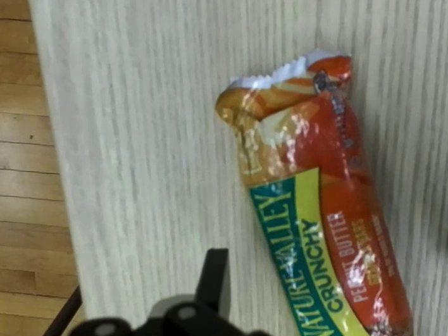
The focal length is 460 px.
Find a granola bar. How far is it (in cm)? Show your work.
Pixel: (320, 236)
Edges: (263, 231), (379, 203)
Size in pixels = sqrt((379 - 263)^2 + (231 - 203)^2) = 119 px
True size ≈ 4.0 cm
Depth = focal length * true size / size in pixels = 460 * 4.0 / 119 = 15.5 cm
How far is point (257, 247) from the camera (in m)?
0.18
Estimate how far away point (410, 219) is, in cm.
17.5
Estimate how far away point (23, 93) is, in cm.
101.3
